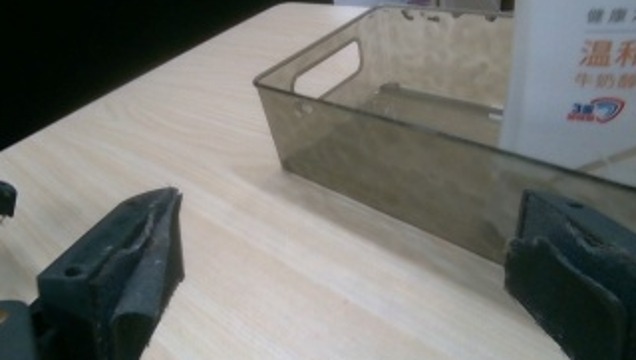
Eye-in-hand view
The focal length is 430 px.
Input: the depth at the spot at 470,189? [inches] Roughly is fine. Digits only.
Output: 9
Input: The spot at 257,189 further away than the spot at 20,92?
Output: no
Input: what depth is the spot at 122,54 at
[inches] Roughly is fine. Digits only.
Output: 50
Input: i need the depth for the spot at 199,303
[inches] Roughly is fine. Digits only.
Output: 10
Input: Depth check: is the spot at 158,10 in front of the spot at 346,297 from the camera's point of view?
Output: no
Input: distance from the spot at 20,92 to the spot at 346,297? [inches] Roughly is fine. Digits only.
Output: 48
